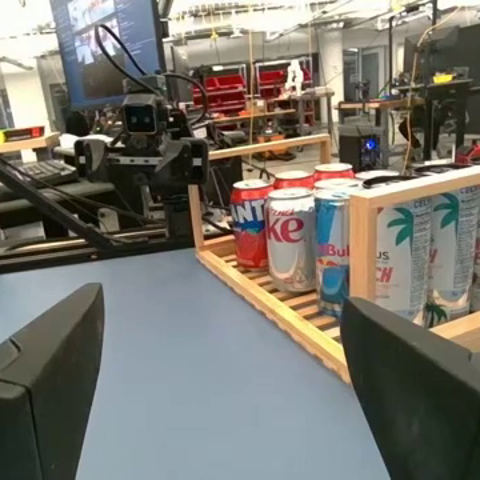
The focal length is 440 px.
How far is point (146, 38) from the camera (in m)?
1.158
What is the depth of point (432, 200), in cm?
35.3
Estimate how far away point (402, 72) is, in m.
4.790
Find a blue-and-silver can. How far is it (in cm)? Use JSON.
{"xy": [338, 256], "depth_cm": 44.0}
